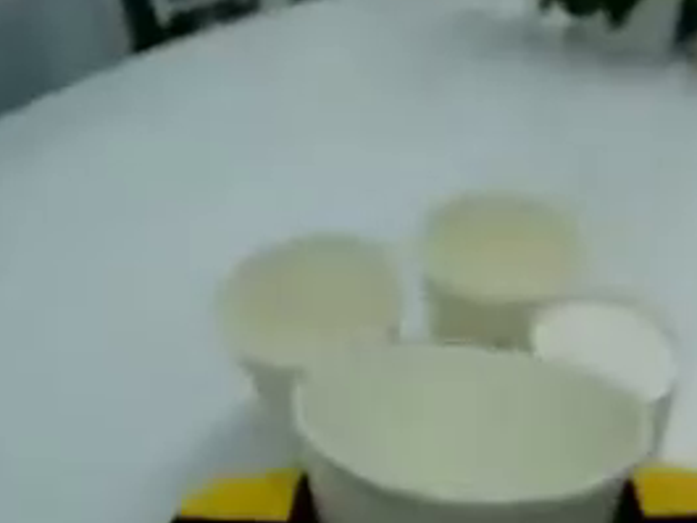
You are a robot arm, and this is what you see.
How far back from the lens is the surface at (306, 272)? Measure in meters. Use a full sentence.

In this image, the depth of the surface at (306, 272) is roughly 0.217 m.

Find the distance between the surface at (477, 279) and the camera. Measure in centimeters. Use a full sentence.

The surface at (477, 279) has a depth from the camera of 20.1 cm.

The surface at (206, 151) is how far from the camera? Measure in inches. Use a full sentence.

Along the camera's viewing axis, the surface at (206, 151) is 19.9 in out.

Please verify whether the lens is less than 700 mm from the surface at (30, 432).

Yes

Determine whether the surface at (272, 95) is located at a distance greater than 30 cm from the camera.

Yes

